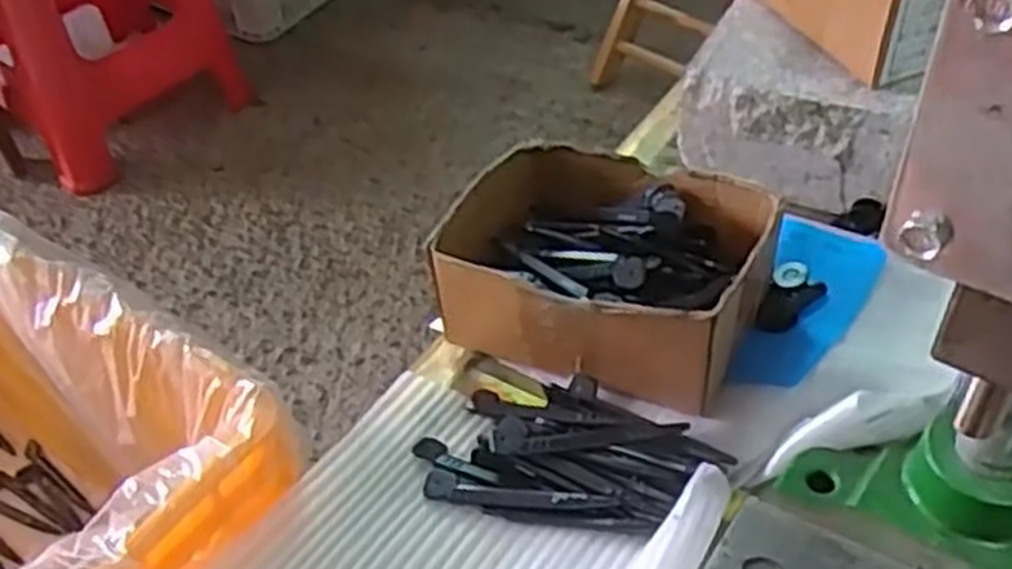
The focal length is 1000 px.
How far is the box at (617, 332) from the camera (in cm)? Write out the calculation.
Edge pixels: (441, 219), (756, 312)
Actual size ≈ 18.4 cm
Size in the image = √((756 - 441)² + (312 - 219)²) = 328 px
Depth = focal length · actual size / size in the image = 1000 · 18.4 / 328 = 56.1 cm
